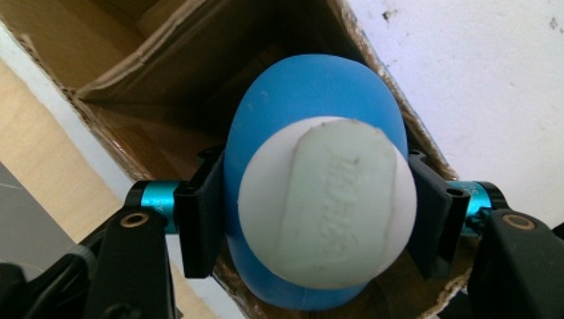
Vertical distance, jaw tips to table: 16.2 centimetres
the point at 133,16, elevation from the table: 2.1 centimetres
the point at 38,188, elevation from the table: 0.0 centimetres
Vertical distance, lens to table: 27.3 centimetres
